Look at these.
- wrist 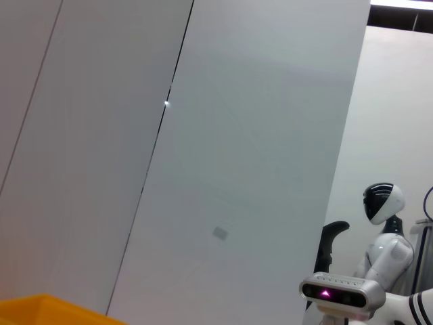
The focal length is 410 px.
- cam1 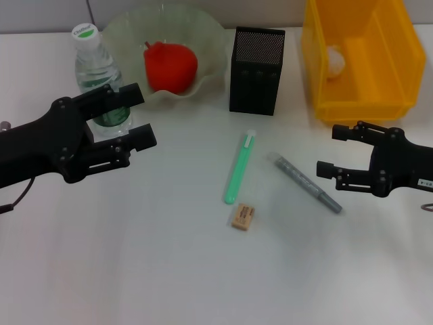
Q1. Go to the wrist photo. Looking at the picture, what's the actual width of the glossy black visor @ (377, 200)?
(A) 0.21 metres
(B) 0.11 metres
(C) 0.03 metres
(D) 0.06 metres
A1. (B) 0.11 metres

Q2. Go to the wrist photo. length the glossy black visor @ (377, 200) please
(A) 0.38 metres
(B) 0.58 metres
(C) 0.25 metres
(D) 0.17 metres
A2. (D) 0.17 metres

